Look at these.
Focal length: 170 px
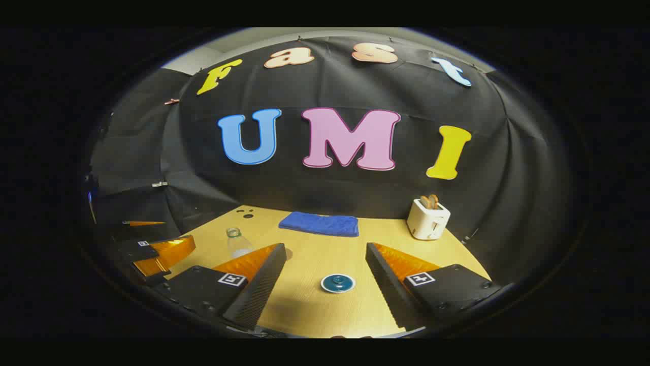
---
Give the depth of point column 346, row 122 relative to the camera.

Around 0.609 meters.

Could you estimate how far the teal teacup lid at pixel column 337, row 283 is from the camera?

Around 0.375 meters.

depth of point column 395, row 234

Around 0.671 meters.

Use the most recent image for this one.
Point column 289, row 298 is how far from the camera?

Around 0.327 meters.

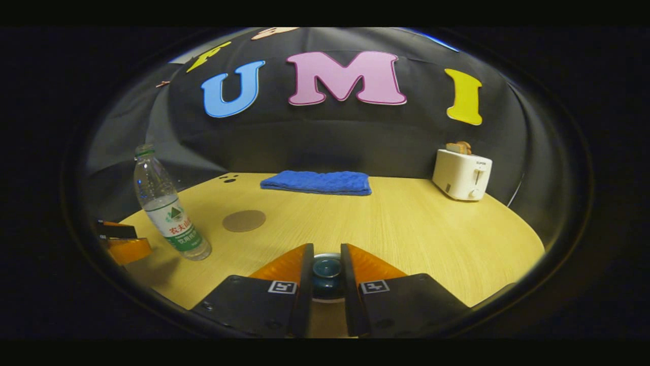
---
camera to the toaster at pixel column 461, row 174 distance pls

Around 0.349 meters.

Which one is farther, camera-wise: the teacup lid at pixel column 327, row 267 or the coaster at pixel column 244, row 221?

The coaster.

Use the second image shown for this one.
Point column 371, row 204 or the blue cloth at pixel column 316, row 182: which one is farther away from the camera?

The blue cloth at pixel column 316, row 182.

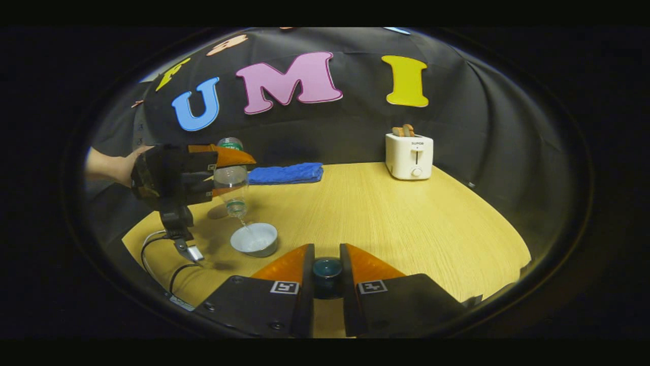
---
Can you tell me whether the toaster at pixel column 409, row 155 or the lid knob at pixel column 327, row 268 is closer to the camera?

The lid knob.

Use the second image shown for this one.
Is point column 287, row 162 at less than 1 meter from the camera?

Yes.

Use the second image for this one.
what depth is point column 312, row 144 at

Around 0.581 meters.

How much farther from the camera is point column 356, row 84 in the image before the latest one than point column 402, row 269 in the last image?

0.236 meters.

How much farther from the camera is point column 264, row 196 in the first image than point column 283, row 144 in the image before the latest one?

0.224 meters.

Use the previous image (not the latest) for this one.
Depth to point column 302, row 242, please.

Around 0.270 meters.

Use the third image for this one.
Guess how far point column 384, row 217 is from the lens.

Around 0.330 meters.

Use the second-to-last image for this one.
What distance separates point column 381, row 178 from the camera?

Around 0.616 meters.

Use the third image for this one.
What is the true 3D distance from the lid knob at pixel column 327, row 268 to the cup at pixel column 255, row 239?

Around 0.206 meters.

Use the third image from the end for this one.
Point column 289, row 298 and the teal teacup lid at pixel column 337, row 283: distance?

Around 0.141 meters.

